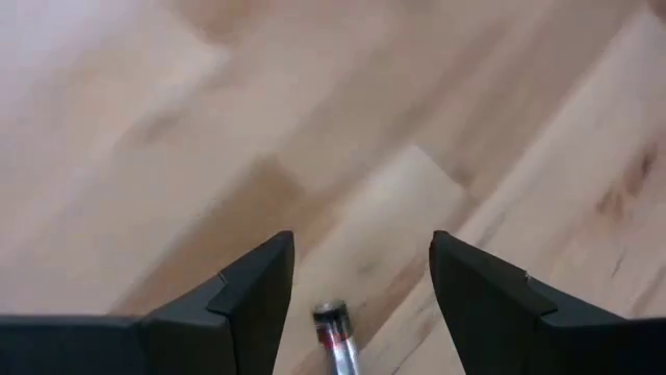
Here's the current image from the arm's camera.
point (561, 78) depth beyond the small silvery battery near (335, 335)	2.5 centimetres
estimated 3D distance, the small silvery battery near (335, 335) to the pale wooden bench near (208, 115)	10.8 centimetres
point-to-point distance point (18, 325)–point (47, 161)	13.3 centimetres
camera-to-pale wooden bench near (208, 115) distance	14.4 centimetres
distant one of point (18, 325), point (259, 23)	point (259, 23)
